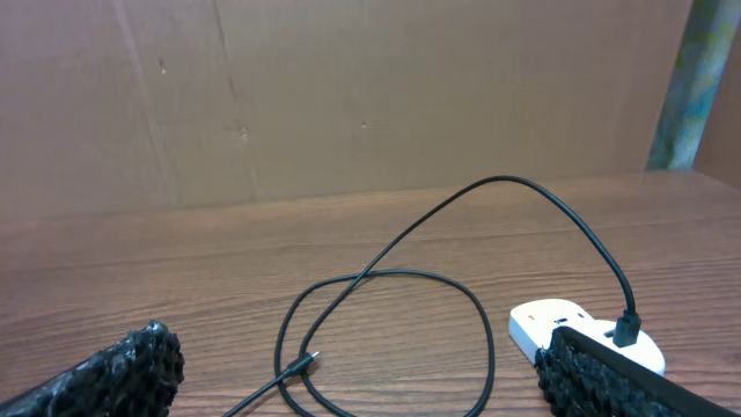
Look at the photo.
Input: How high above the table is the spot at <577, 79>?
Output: 15.5 cm
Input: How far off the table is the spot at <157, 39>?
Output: 26.2 cm
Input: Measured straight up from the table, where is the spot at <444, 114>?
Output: 11.9 cm
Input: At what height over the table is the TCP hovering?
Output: 18.3 cm
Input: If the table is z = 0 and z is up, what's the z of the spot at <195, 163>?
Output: 7.3 cm
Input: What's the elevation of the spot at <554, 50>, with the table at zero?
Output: 19.9 cm
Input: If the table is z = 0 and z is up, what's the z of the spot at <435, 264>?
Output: 0.0 cm
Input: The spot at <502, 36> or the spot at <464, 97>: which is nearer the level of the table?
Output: The spot at <464, 97>
